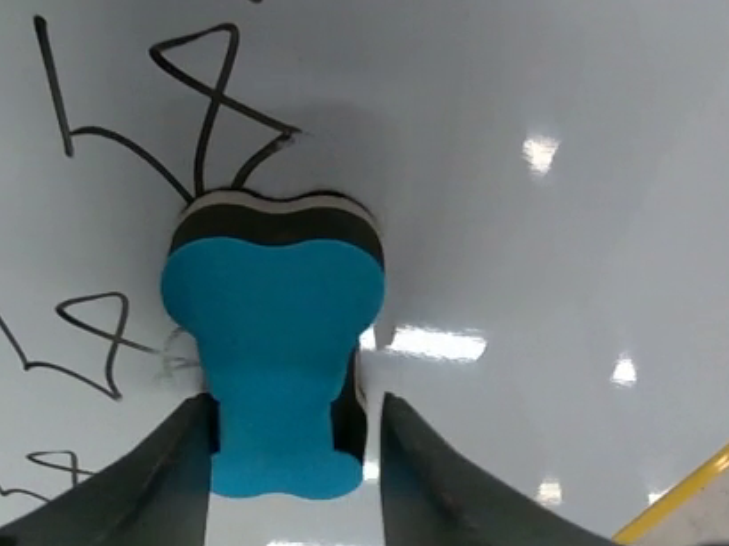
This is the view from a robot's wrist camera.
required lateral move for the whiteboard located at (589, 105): right
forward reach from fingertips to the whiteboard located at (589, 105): 0.025 meters
